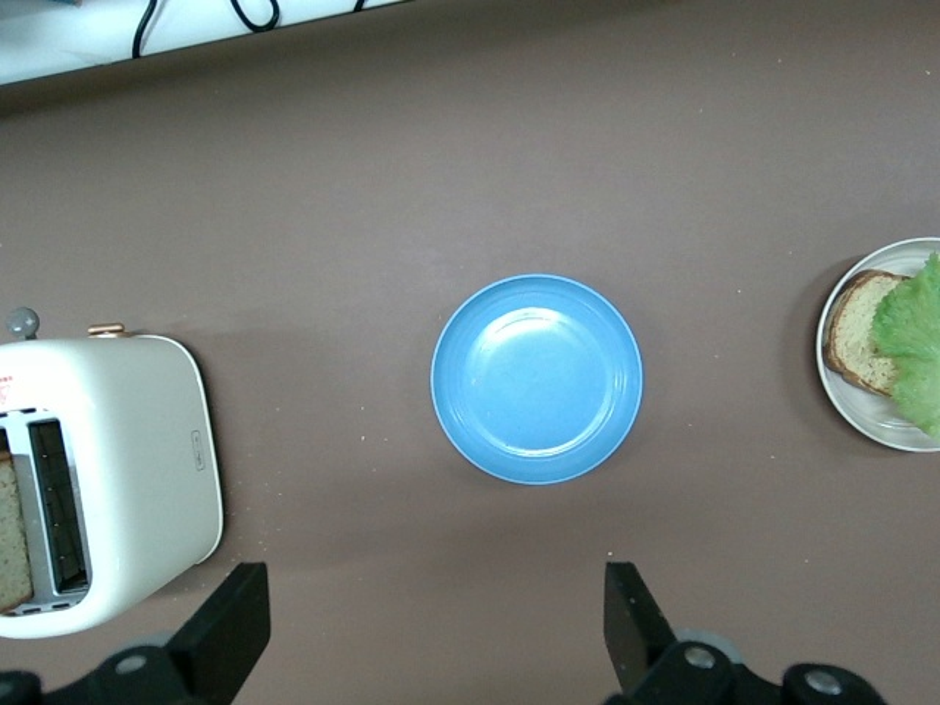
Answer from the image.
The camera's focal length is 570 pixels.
<question>If only the left half of the picture were kept, would the white toaster be cropped out?
A: no
B: yes</question>
<answer>A</answer>
<question>Pushing the white toaster from its left side in the image, would it travel toward the edge or the middle of the photo?
A: the edge
B: the middle</question>
<answer>B</answer>
